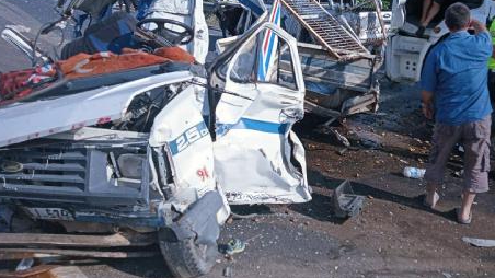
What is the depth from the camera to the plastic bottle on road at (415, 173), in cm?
514.5
